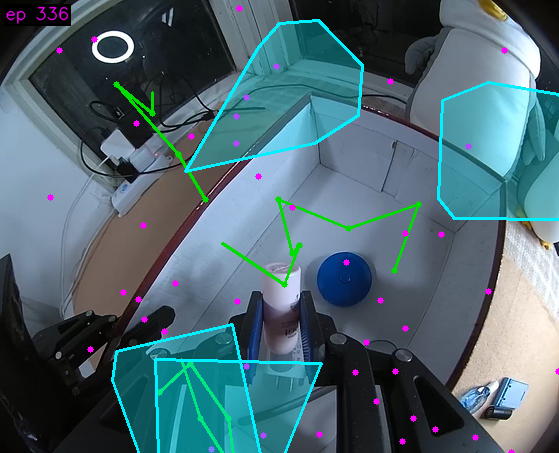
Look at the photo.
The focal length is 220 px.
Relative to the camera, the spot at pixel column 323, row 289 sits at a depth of 18.2 centimeters.
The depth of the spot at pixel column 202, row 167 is 29.8 centimeters.
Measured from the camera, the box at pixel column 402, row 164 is 16.8 centimeters away.
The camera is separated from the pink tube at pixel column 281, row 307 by 10.5 centimeters.
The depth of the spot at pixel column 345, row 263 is 18.6 centimeters.
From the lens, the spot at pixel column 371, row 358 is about 6.8 centimeters away.
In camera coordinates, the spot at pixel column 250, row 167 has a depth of 15.5 centimeters.
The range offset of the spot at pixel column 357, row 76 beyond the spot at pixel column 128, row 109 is 7.1 centimeters.
